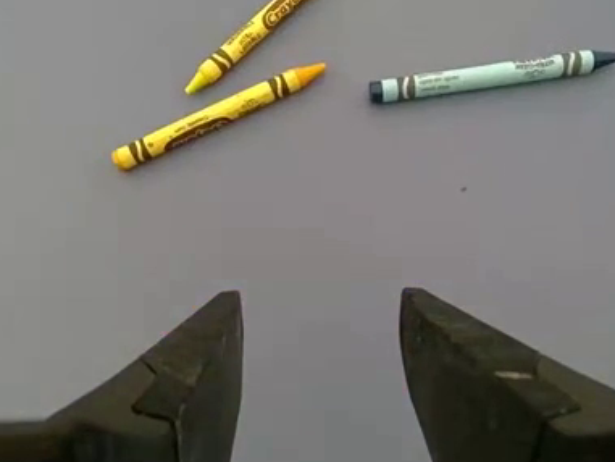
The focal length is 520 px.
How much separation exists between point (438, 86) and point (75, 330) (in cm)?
16.4

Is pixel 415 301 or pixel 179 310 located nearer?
pixel 415 301

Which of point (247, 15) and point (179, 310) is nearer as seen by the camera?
point (179, 310)

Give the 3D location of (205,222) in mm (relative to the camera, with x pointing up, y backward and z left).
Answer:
(3, -198, 39)

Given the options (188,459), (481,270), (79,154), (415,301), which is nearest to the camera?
(188,459)

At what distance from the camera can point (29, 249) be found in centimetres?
20.0

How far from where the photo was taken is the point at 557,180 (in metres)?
0.194

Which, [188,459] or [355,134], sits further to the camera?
[355,134]

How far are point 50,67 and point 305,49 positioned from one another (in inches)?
4.39

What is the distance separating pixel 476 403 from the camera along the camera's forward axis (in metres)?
0.076

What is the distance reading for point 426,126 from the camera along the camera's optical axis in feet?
0.665

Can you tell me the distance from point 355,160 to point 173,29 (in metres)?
0.099

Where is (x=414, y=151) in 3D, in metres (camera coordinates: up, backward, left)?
(0.030, -0.200, -0.039)

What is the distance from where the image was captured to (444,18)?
0.215m

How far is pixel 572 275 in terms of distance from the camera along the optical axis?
18.4 centimetres

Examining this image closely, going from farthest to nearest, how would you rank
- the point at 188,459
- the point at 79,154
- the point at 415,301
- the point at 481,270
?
1. the point at 79,154
2. the point at 481,270
3. the point at 415,301
4. the point at 188,459

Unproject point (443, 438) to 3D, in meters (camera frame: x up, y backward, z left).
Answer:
(-0.034, -0.088, -0.022)

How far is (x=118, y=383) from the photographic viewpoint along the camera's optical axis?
6.6 centimetres

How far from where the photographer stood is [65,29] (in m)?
0.228

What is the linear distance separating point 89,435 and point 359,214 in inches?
6.37

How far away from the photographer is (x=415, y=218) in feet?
0.634

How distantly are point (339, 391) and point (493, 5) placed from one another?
161mm

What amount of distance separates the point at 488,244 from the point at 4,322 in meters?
0.182
